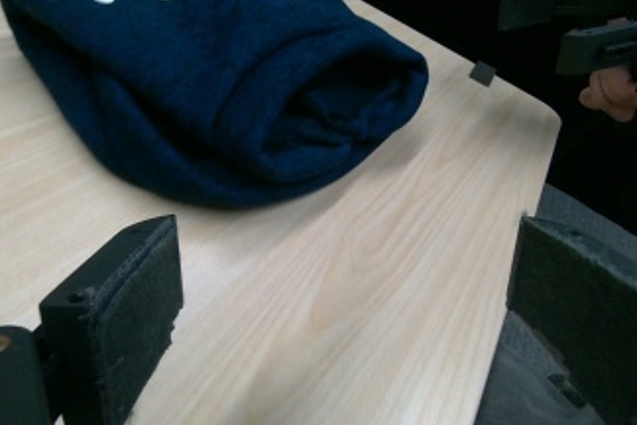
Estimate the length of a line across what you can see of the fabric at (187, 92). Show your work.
True span ≈ 20.3 cm
Opposite edges: (50, 92), (423, 92)
Apparent span = 423 − 50 = 373 px
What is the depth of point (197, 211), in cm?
19.2
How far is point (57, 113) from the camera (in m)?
0.207
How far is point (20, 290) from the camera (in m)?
0.145
